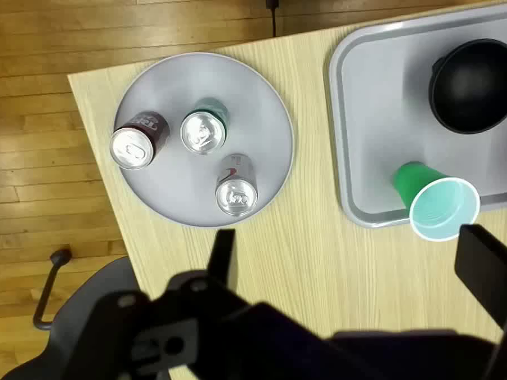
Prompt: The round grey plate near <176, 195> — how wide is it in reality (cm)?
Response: 26.2 centimeters

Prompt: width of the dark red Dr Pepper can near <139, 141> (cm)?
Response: 5.2 centimeters

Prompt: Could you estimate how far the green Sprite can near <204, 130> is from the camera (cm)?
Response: 49.8 centimeters

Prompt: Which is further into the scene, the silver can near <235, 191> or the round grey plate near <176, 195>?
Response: the round grey plate

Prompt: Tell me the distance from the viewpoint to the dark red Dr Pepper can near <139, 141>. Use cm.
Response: 50.0 centimeters

